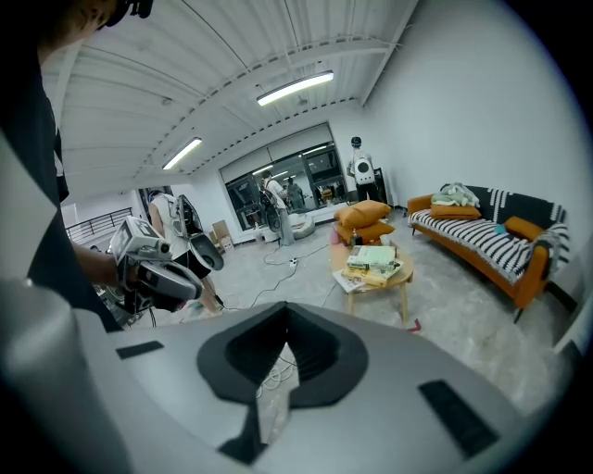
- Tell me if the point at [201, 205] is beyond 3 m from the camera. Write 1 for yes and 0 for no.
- 1
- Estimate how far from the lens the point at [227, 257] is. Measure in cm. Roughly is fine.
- 359 cm
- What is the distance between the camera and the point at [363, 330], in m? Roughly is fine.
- 0.06 m
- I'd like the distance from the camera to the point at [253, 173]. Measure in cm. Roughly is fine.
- 392 cm
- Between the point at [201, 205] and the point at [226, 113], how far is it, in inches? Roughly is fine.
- 124 in
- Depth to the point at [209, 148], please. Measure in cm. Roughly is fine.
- 300 cm
